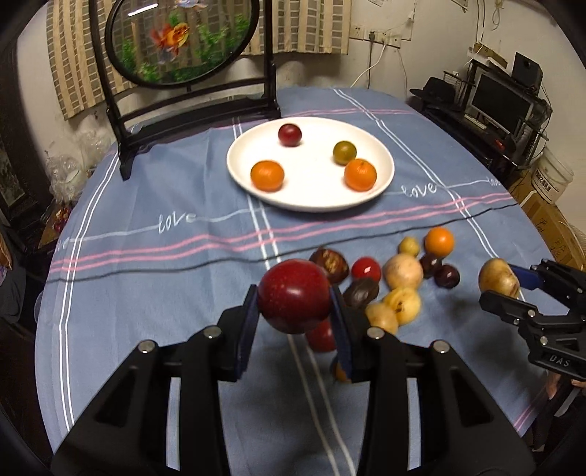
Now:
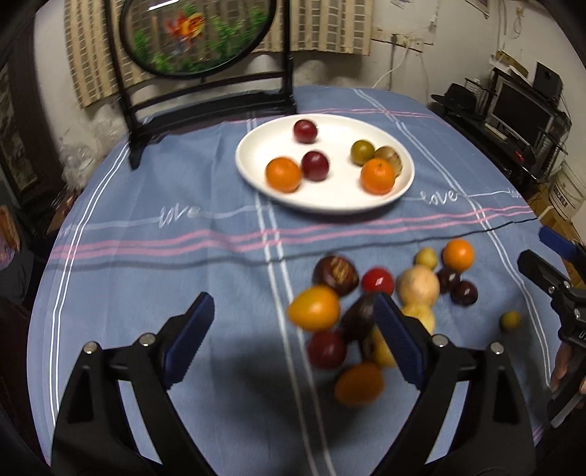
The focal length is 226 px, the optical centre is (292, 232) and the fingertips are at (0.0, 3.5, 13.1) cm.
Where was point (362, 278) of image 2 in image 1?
[352, 268]
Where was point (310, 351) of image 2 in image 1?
[310, 337]
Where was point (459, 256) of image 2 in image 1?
[440, 243]
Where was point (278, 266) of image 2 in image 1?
[275, 262]
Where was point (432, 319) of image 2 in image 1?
[418, 301]
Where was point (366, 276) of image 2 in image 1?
[354, 266]
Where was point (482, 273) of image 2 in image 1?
[463, 257]
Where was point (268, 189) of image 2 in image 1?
[257, 192]
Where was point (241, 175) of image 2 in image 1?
[234, 180]
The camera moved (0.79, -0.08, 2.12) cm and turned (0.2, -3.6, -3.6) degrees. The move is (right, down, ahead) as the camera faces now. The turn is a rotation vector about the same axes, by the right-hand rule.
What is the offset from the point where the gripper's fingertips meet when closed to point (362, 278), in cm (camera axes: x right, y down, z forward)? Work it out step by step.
Same point in image 1: (352, 268)
Lens distortion: small
With the camera's turn undone = (352, 268) rotated by (-0.2, 3.6, 3.6) degrees = (365, 274)
Shift in y = 274 − 278 = -4 px, too small to triangulate
Depth ≈ 19.7 cm
Right of the camera ≈ 6.5 cm
Down from the camera ≈ 4.3 cm
From the fingertips = (right, down, depth) − fingertips = (6.5, 4.3, 19.7) − (0.0, 3.5, 13.1) = (6.5, 0.8, 6.6) cm
If I closed now, would that point be between the fingertips? no
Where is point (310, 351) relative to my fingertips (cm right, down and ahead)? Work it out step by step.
Same point in image 1: (310, 337)
Lens distortion: too large to triangulate
Depth ≈ 15.3 cm
Right of the camera ≈ 1.4 cm
Down from the camera ≈ 9.0 cm
From the fingertips = (right, down, depth) − fingertips = (1.4, 9.0, 15.3) − (0.0, 3.5, 13.1) = (1.4, 5.5, 2.2) cm
If I closed now, would that point be between the fingertips? no
